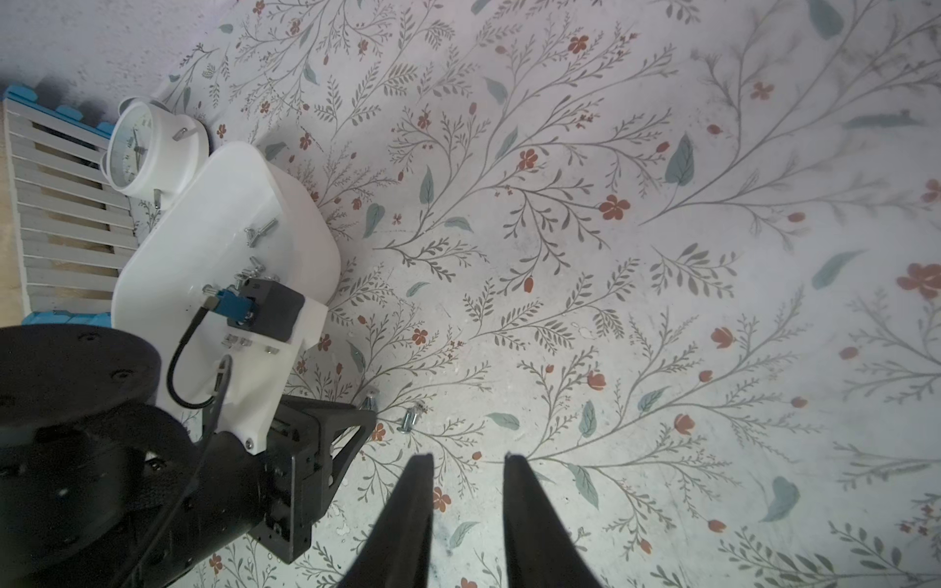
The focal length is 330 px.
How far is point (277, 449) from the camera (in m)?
0.20
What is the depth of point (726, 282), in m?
0.21
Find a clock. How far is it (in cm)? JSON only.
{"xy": [155, 156], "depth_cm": 35.9}
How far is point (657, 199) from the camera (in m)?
0.23
